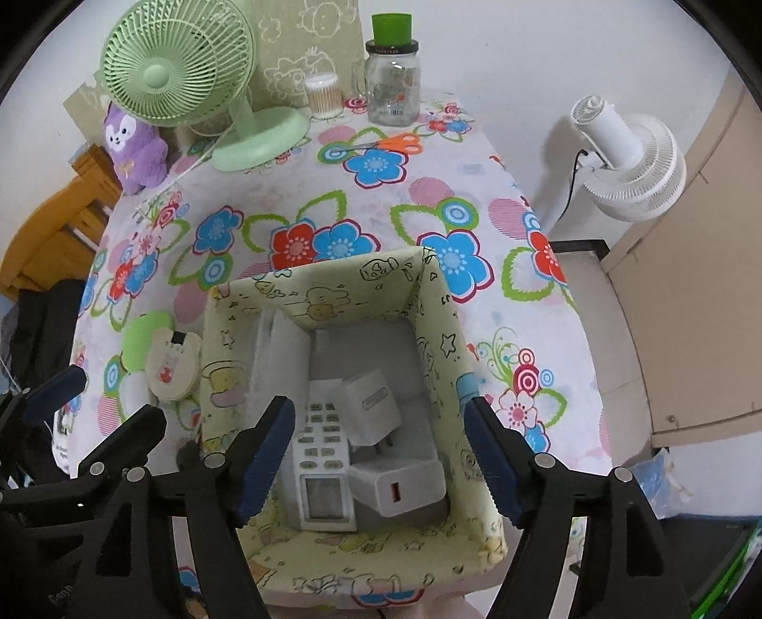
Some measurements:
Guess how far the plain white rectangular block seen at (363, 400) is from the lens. 0.193 m
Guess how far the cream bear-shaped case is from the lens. 0.249 m
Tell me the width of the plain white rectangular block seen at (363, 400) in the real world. 0.041 m
